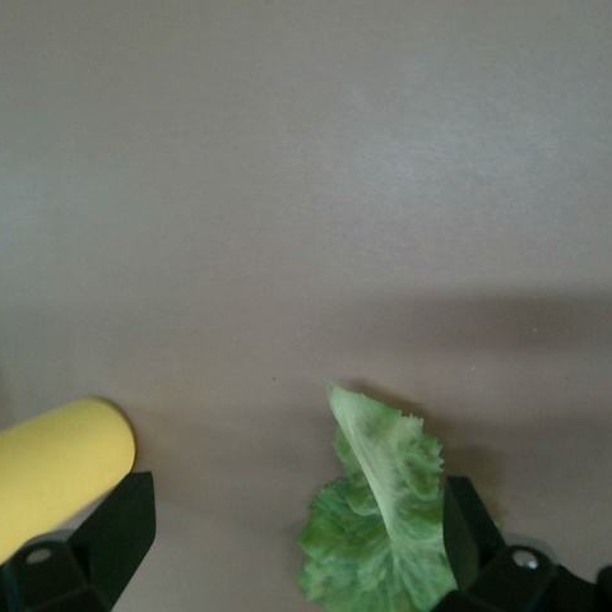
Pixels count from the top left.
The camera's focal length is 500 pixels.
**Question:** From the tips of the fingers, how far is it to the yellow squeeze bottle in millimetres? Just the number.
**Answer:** 180

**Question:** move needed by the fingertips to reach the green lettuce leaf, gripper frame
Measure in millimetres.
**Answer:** 32 right; 81 down; 99 forward

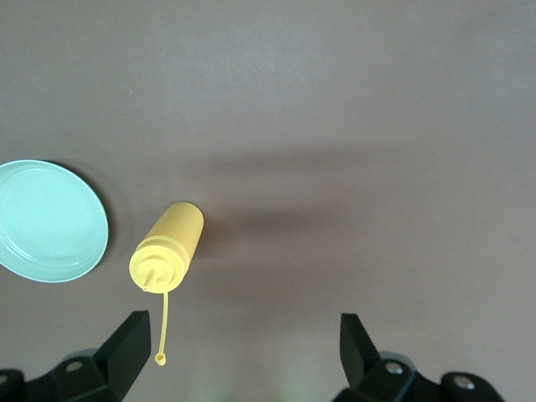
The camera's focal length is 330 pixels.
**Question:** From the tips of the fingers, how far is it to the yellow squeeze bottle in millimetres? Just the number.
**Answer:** 219

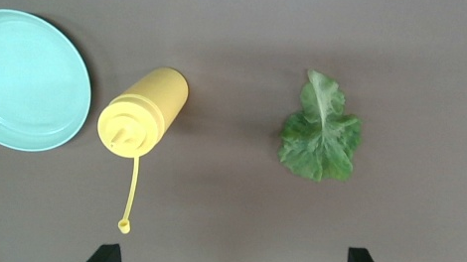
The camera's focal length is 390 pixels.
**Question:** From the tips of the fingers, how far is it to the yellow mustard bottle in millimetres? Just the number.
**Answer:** 255

